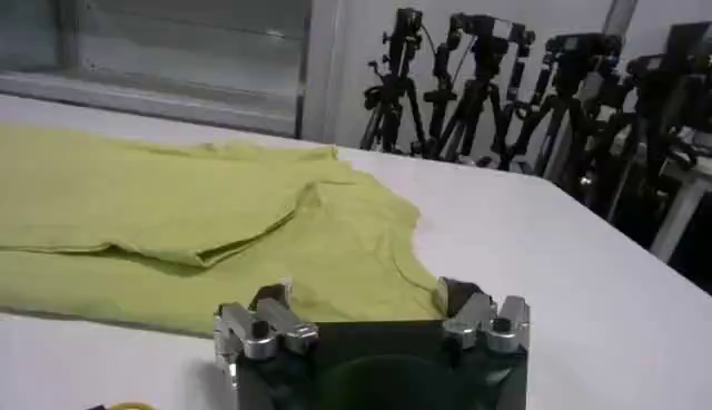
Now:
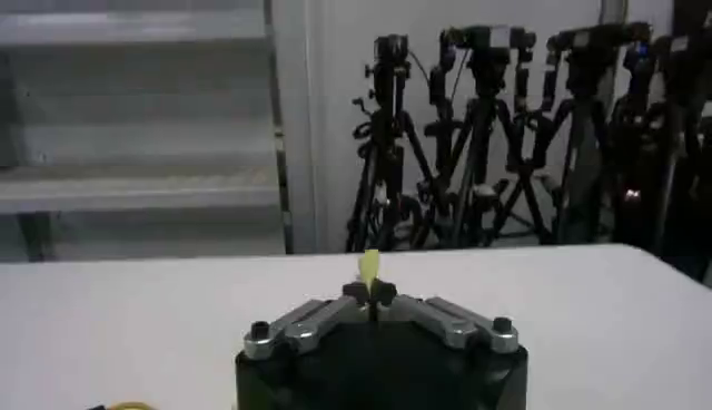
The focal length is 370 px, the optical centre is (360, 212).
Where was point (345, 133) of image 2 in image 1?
[357, 90]
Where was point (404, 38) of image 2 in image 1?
[419, 13]
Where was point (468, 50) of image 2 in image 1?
[475, 37]
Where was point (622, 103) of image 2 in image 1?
[590, 103]
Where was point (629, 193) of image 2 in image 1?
[583, 180]
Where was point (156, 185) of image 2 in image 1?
[190, 101]
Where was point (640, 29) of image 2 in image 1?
[613, 41]
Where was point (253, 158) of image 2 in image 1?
[274, 98]
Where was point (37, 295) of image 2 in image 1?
[127, 125]
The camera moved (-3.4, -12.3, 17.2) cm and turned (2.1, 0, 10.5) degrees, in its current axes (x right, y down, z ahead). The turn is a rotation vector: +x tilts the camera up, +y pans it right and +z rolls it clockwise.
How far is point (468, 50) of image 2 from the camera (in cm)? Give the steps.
In image 1: (475, 37)
Lens distortion: small
With the camera's turn undone = (475, 37) rotated by (-2.1, 0, -10.5) degrees = (441, 36)
Disparity in x = 441 - 468 = -27 px
Pixels from centre = 441 - 360 = 81 px
Depth = (focal length * move right - pixels from centre * move ahead) / disparity = (370 * (-3.4) - 81 * 17.2) / (-27) = (-1258 - 1393.2) / (-27) = -2651.2 / (-27) = 98.2 cm
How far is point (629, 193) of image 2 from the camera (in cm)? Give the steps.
In image 1: (583, 180)
Lens distortion: small
With the camera's turn undone = (583, 180) rotated by (-2.1, 0, -10.5) degrees = (574, 154)
Disparity in x = 574 - 629 = -55 px
Pixels from centre = 574 - 360 = 214 px
Depth = (focal length * move right - pixels from centre * move ahead) / disparity = (370 * (-3.4) - 214 * 17.2) / (-55) = (-1258 - 3680.8) / (-55) = -4938.8 / (-55) = 89.8 cm
